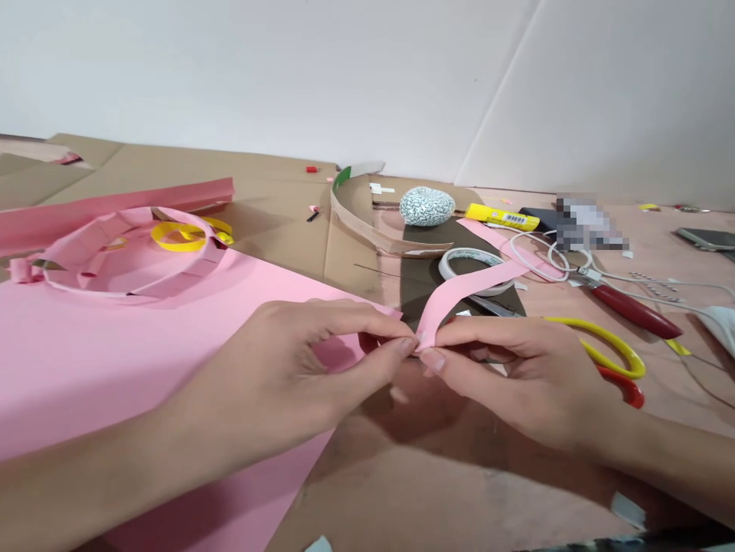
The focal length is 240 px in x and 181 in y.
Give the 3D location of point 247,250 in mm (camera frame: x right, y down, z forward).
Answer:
(-127, -36, 278)

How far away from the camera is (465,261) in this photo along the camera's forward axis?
31.0 centimetres

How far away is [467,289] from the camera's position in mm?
179

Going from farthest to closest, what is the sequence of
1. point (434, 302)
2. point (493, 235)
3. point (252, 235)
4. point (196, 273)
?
point (493, 235), point (252, 235), point (196, 273), point (434, 302)

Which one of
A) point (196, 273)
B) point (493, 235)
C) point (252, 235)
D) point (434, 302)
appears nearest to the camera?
point (434, 302)

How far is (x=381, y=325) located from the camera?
137 mm

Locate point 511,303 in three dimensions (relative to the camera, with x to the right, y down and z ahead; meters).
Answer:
(0.164, 0.041, 0.258)

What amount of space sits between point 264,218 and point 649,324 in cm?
48.4

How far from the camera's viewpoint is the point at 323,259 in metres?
0.28

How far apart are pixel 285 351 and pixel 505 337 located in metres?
0.11

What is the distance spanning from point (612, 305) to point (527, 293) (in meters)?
0.10

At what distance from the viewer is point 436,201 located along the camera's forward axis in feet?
1.01

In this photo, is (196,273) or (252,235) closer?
(196,273)

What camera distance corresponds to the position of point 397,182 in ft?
1.48

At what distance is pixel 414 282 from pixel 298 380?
189 mm

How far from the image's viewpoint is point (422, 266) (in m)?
0.29

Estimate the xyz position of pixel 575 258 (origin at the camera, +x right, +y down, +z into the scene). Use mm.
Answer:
(315, -34, 329)

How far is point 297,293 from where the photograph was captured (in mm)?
239

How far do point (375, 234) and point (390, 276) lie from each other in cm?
7.0

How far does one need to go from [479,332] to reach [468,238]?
263mm

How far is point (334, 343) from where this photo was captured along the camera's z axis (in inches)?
8.12

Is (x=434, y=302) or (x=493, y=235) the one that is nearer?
(x=434, y=302)
